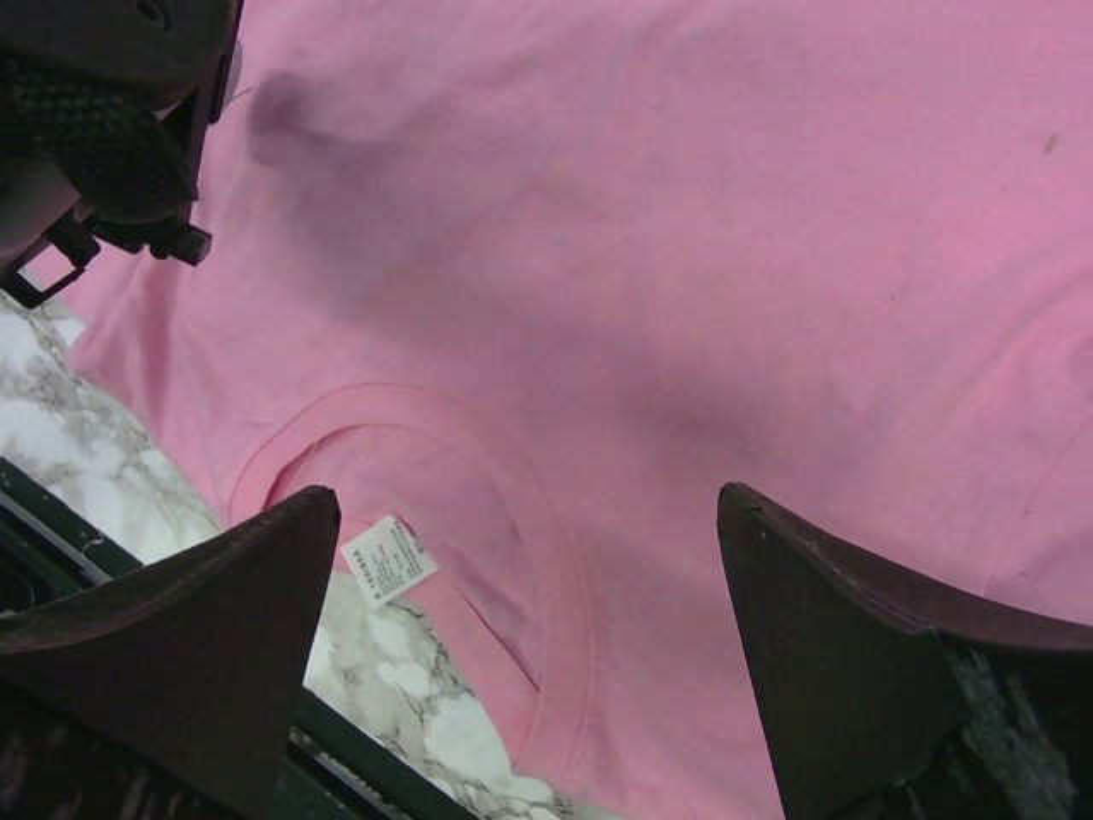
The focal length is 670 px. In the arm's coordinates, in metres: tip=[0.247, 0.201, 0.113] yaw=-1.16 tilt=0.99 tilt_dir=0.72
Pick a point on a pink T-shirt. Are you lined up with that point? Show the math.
Pink T-shirt: at (564, 265)
Where the gripper would land if it went straight down: (648, 479)
Gap right in the picture ≈ -0.030 m
Gap up in the picture ≈ 0.079 m
Picture right, in the arm's axes = (cos(yaw), sin(yaw)) = (cos(-1.16), sin(-1.16)) = (0.399, -0.917)
Picture up, in the arm's axes = (-sin(yaw), cos(yaw)) = (0.917, 0.399)
Move = gap right × picture right + gap up × picture up = -0.030 × (0.399, -0.917) + 0.079 × (0.917, 0.399) = (0.060, 0.059) m
Target = tip + move = (0.247, 0.201) + (0.060, 0.059) = (0.307, 0.260) m
Distance to move = √(0.060² + 0.059²) = 0.084 m
Lined up (within 0.02 m)? 0.084 ≥ 0.02, so no
